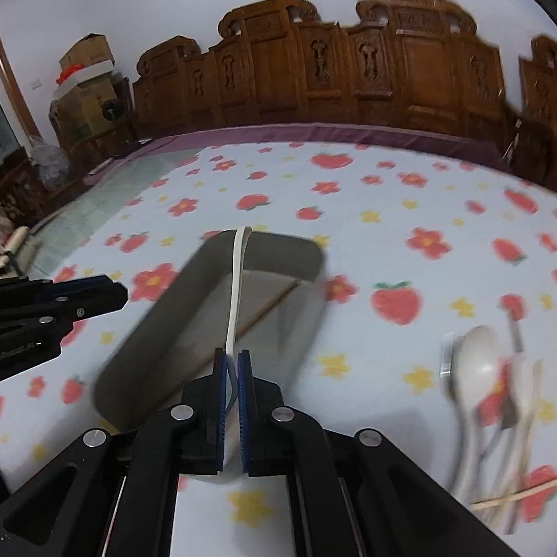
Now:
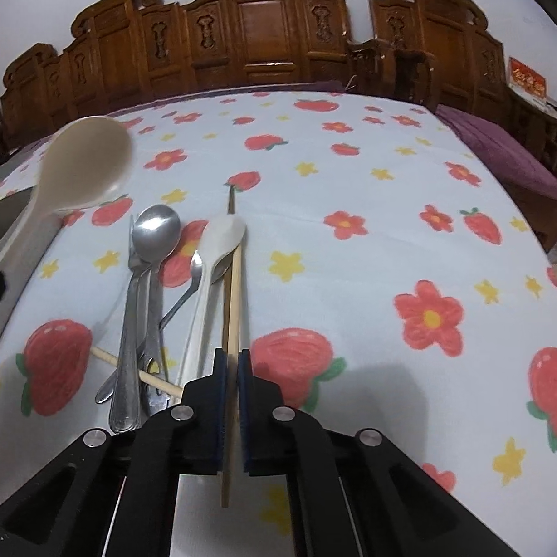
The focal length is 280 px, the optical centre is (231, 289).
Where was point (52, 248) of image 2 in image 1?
[323, 331]
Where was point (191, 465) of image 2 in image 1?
on the gripper
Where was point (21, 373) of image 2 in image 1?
hidden
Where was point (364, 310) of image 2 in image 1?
out of view
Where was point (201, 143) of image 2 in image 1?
[453, 231]
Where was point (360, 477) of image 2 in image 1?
on the gripper
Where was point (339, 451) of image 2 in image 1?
on the gripper
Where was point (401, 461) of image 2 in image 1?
on the gripper
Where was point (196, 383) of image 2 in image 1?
on the gripper
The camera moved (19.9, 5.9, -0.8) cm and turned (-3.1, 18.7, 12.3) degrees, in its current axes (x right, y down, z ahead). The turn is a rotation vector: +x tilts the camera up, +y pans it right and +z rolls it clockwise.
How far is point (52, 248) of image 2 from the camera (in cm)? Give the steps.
In image 1: (323, 331)
Lens distortion: too large to triangulate
Estimated depth ≈ 25.5 cm
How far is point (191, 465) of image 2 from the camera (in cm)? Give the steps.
In image 1: it moves with the camera, so can't triangulate
Estimated depth ≈ 6.5 cm
